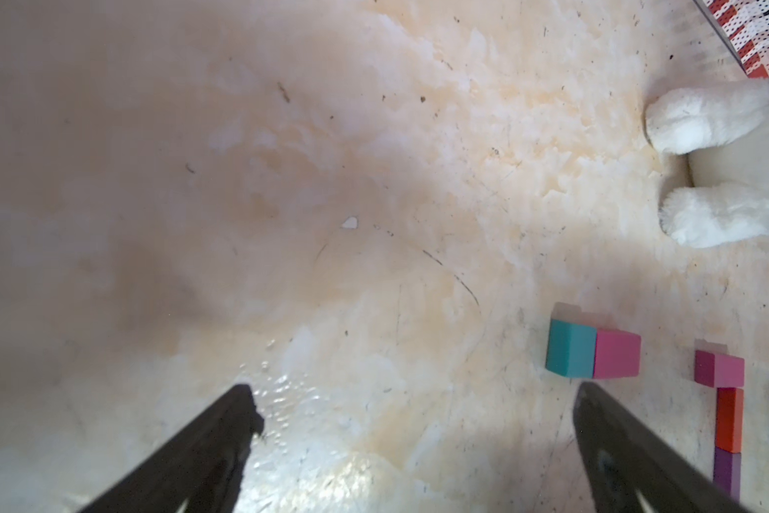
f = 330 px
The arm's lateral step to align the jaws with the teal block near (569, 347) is 3.8 in right.
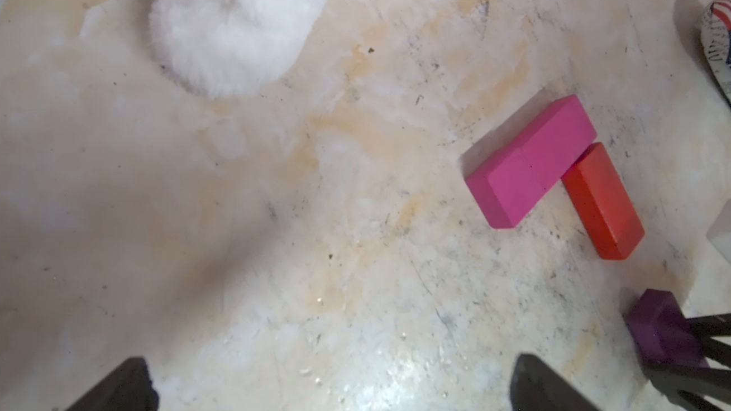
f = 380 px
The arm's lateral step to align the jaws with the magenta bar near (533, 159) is 4.3 in right.
